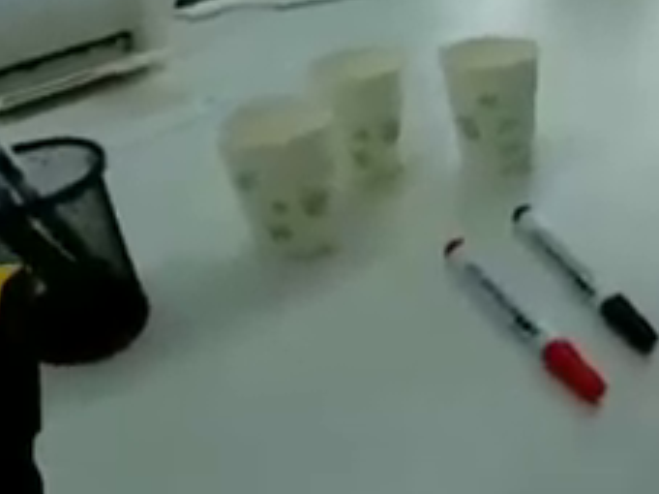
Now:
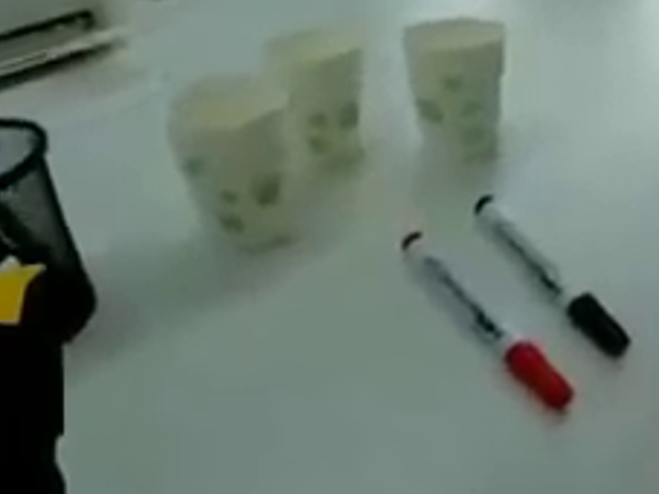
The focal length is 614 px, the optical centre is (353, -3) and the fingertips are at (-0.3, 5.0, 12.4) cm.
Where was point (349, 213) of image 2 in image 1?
[393, 226]
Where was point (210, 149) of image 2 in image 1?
[259, 164]
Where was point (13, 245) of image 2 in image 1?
[70, 257]
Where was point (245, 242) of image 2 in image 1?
[293, 250]
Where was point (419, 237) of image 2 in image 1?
[460, 244]
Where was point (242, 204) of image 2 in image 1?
[291, 215]
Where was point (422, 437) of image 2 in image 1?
[464, 431]
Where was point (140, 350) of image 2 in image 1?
[190, 357]
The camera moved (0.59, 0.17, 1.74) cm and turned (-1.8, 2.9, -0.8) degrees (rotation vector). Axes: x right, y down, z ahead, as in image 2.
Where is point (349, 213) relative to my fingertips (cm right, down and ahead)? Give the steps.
Same point in image 1: (393, 226)
Lens distortion: too large to triangulate
Depth by eye ≈ 35.4 cm
Right of the camera ≈ -0.2 cm
Down from the camera ≈ 13.0 cm
From the fingertips = (right, down, depth) − fingertips = (-0.2, 13.0, 35.4) − (-0.3, 5.0, 12.4) = (0.1, 8.0, 23.0) cm
If I closed now, would that point be between the fingertips? no
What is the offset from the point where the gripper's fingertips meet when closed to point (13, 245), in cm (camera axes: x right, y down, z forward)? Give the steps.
Same point in image 1: (70, 257)
Lens distortion: too large to triangulate
Depth by eye ≈ 23.2 cm
Right of the camera ≈ -15.6 cm
Down from the camera ≈ 11.3 cm
From the fingertips = (right, down, depth) − fingertips = (-15.6, 11.3, 23.2) − (-0.3, 5.0, 12.4) = (-15.3, 6.3, 10.8) cm
If I closed now, would that point be between the fingertips? no
